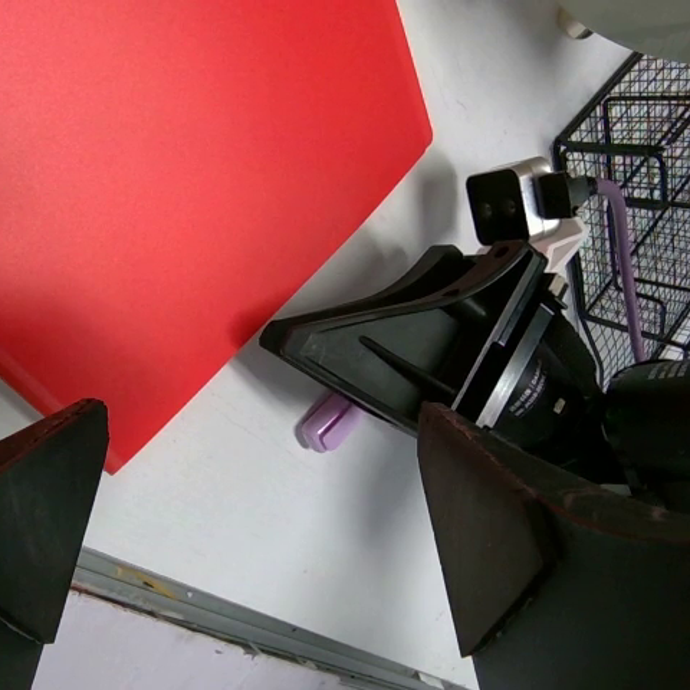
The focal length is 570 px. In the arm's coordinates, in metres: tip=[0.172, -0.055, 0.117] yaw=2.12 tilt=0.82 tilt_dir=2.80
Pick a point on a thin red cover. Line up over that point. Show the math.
Thin red cover: at (157, 164)
Going straight down, the gripper lands at: (108, 318)
Gap right in the picture ~ 0.028 m
Gap up in the picture ~ 0.055 m
Picture right, in the arm's axes = (cos(yaw), sin(yaw)) = (cos(2.12), sin(2.12)) = (-0.522, 0.853)
Picture up, in the arm's axes = (-sin(yaw), cos(yaw)) = (-0.853, -0.522)
Move = gap right * picture right + gap up * picture up = 0.028 * (-0.522, 0.853) + 0.055 * (-0.853, -0.522) = (-0.062, -0.005) m
Target = tip + move = (0.172, -0.055) + (-0.062, -0.005) = (0.110, -0.060) m
Distance to move = sqrt((-0.062)**2 + (-0.005)**2) = 0.062 m
Lined up to begin with (within 0.02 m)? 0.062 >= 0.02, so no
